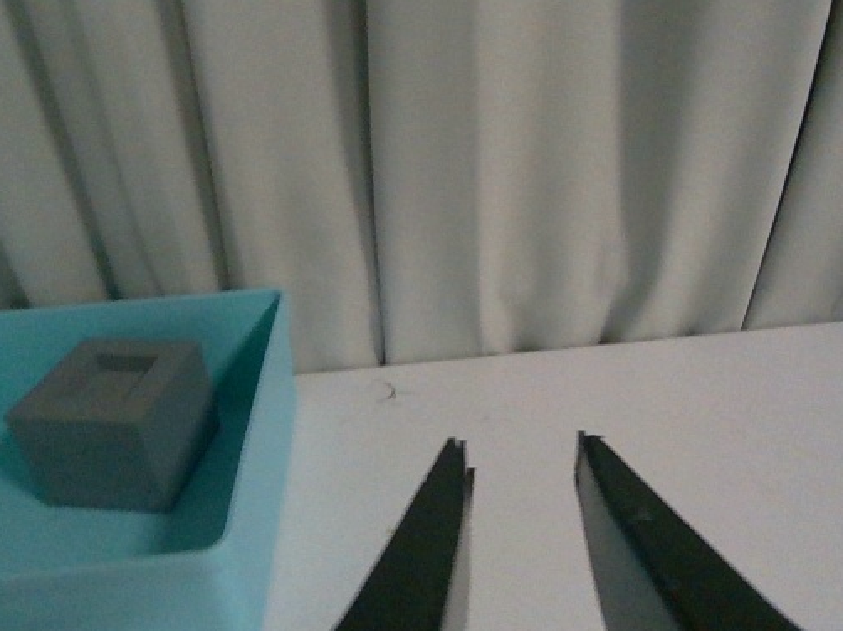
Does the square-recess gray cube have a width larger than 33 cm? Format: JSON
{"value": false}
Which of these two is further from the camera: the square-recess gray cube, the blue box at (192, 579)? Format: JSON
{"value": "square-recess gray cube"}
